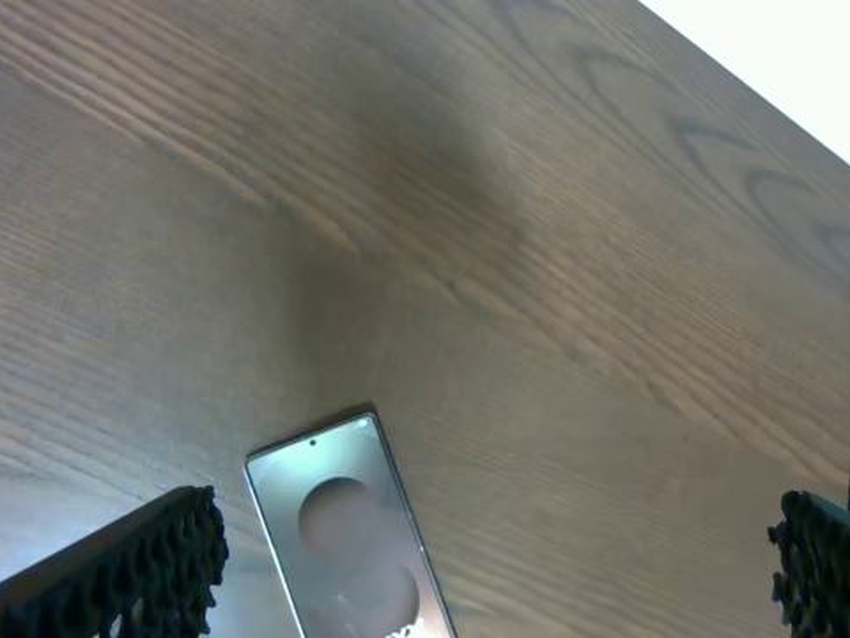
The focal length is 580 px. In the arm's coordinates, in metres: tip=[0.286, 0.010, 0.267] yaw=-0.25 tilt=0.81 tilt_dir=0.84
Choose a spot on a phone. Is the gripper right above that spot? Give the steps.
Phone: pixel (324, 484)
Where the gripper would land: (301, 477)
Error right in the picture ≈ 0.014 m
Error up in the picture ≈ -0.005 m
Picture right, in the arm's axes = (cos(yaw), sin(yaw)) = (cos(-0.25), sin(-0.25)) = (0.969, -0.247)
Picture up, in the arm's axes = (-sin(yaw), cos(yaw)) = (0.247, 0.969)
Move = error right × picture right + error up × picture up = 0.014 × (0.969, -0.247) + (-0.005) × (0.247, 0.969) = (0.012, -0.008) m
Goal = tip + move = (0.286, 0.010) + (0.012, -0.008) = (0.298, 0.002) m
Length of the move = √(0.012² + (-0.008)²) = 0.014 m
Lined up (within 0.02 m)? 0.014 < 0.02, so yes
